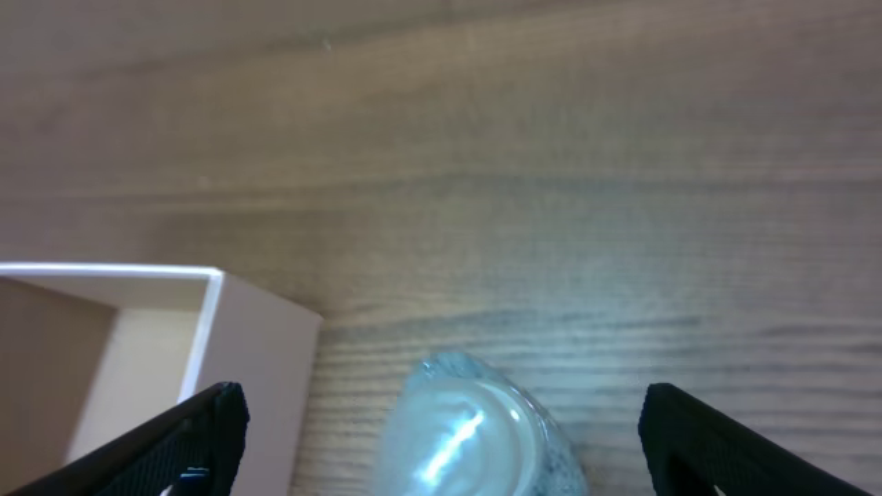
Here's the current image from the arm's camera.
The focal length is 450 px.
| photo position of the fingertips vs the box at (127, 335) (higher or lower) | lower |
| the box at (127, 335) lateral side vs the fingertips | left |
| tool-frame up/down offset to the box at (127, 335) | down: 138mm |
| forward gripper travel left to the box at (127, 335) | 215mm |
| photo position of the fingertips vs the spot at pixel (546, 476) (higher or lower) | higher |
